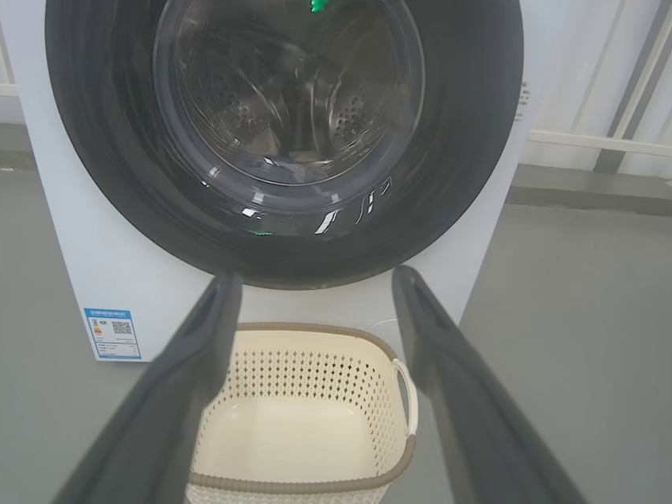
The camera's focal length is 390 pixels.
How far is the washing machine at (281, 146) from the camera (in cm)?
47.5
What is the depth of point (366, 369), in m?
0.588
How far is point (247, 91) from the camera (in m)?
0.464
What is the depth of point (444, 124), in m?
0.436
